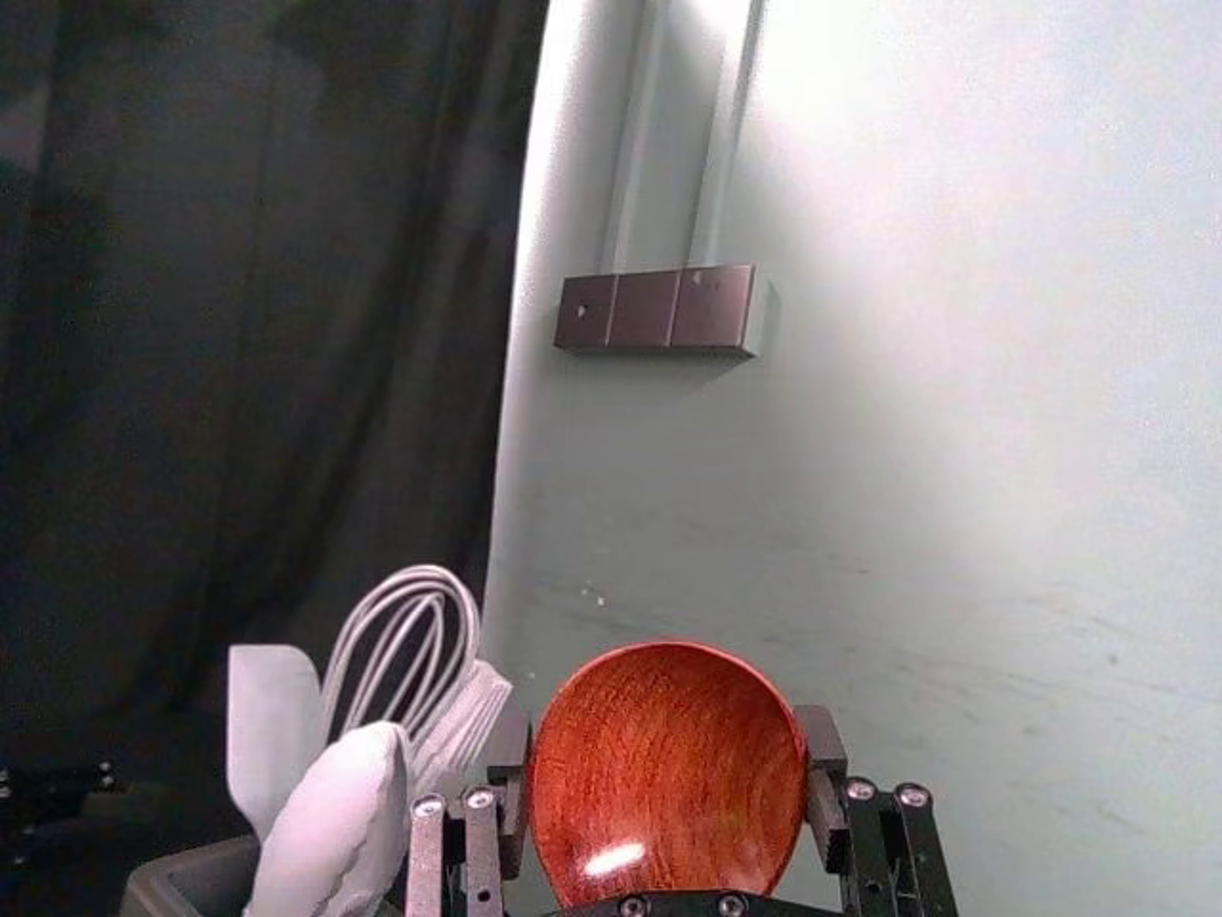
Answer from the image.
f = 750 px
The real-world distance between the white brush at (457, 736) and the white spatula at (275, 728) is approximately 8.0 cm.
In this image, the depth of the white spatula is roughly 27.3 cm.
